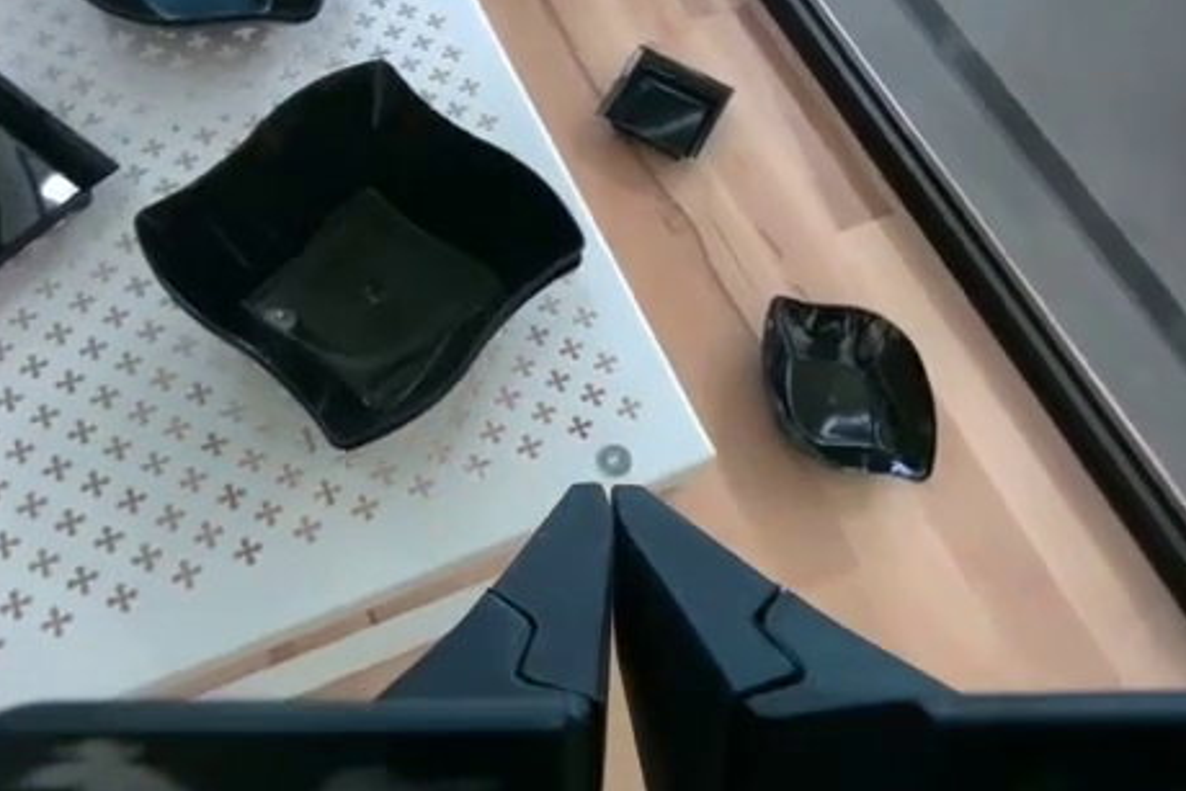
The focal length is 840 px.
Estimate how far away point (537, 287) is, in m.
0.219
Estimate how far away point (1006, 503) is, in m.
0.417
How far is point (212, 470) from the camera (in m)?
0.226
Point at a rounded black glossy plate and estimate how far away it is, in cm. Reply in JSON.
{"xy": [852, 400], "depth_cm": 40.6}
